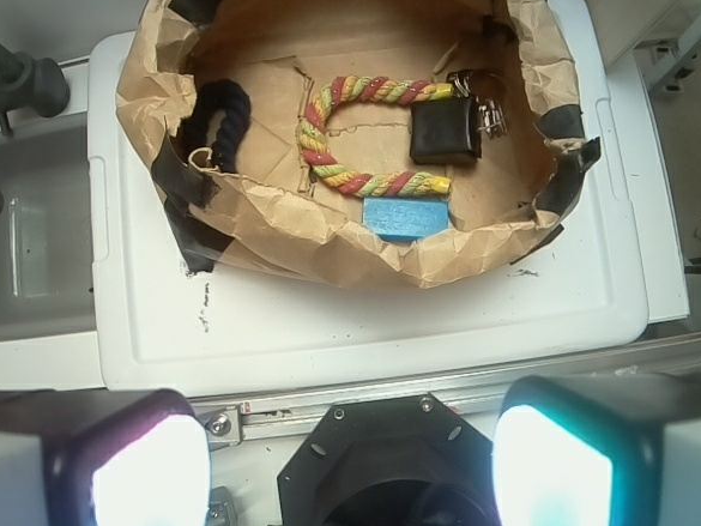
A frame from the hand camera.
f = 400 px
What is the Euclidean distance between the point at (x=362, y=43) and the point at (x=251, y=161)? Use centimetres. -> 13.0
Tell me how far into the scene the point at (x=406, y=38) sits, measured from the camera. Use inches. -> 12.4
